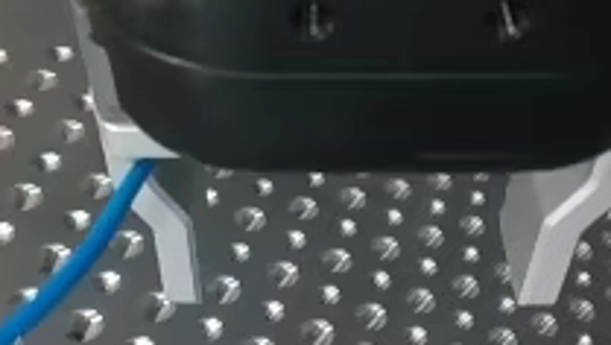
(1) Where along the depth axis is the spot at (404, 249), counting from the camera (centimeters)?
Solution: about 27.2cm
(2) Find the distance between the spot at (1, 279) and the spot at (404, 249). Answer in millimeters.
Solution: about 121mm
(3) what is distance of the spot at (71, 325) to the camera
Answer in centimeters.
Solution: about 20.7cm
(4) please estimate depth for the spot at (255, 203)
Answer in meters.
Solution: about 0.259m
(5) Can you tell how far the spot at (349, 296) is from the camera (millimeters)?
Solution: about 249mm
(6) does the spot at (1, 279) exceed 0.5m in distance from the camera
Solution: no
